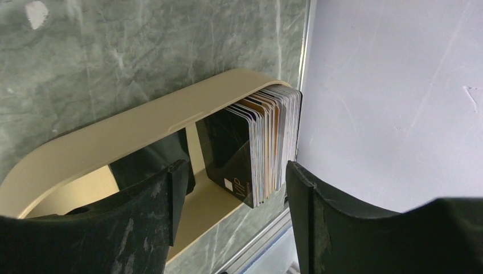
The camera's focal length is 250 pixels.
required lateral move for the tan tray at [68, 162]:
left
